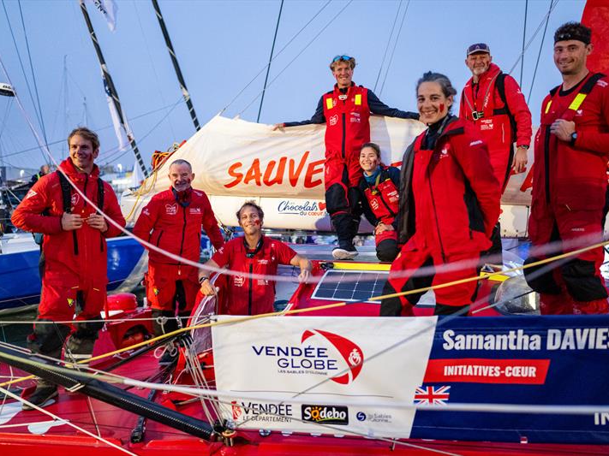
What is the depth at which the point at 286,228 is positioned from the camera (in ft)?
20.7

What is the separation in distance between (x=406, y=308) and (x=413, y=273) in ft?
0.73

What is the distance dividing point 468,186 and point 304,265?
4.93 feet

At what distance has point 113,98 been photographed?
43.3 feet

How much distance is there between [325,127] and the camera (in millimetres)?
5692

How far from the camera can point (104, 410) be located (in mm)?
3416

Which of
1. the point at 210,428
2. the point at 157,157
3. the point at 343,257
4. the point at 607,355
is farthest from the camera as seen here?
the point at 157,157

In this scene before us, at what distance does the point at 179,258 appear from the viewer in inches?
124

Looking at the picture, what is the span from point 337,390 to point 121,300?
3472 mm

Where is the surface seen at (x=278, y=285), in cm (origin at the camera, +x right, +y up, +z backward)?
(-25, -55, -493)

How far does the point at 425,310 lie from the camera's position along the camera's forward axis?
3694 mm

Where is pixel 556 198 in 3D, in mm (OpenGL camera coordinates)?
(1451, 173, -2936)

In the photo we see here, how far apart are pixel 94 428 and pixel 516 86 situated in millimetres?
3889

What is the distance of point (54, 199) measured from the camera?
3606 millimetres

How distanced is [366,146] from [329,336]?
2.44m

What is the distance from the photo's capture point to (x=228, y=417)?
9.06 ft

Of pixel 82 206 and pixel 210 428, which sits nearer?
pixel 210 428

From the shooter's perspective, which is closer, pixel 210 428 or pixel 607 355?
pixel 607 355

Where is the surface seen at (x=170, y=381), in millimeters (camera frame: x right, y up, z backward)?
(-901, -1034, -3480)

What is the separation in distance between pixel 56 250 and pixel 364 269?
244cm

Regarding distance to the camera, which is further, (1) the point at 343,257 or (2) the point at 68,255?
(1) the point at 343,257

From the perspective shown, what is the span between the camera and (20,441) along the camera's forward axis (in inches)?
117

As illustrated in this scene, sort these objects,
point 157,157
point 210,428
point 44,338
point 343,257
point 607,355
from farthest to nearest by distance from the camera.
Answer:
point 157,157
point 343,257
point 44,338
point 210,428
point 607,355
